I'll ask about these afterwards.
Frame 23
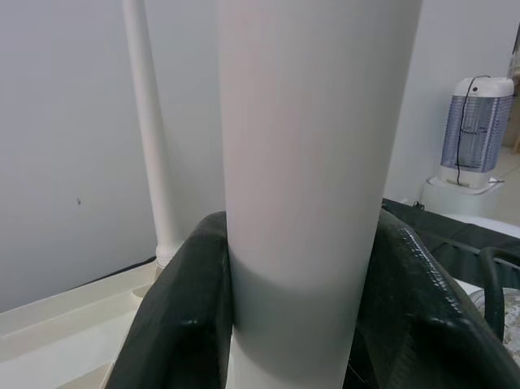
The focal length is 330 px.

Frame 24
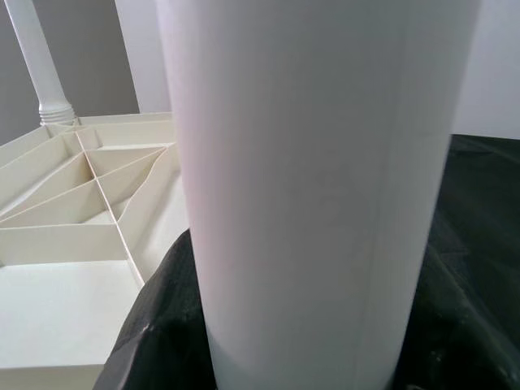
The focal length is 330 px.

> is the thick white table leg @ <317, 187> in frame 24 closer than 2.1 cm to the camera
no
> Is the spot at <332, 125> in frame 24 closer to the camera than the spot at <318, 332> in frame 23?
yes
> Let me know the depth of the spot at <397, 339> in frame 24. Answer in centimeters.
~5.8 cm
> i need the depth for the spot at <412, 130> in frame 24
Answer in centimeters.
~4.7 cm
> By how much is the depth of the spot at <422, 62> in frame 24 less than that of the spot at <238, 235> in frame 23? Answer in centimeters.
2.5 cm
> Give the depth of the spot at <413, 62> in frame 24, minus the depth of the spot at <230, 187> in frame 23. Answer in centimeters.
-2.4 cm
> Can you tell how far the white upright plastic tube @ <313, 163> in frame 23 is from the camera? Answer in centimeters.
~5.7 cm
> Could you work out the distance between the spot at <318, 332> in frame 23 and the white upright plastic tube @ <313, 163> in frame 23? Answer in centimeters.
~3.9 cm
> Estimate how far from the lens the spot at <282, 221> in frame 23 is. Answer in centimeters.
~6.1 cm
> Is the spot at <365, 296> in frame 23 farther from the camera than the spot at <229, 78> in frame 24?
yes
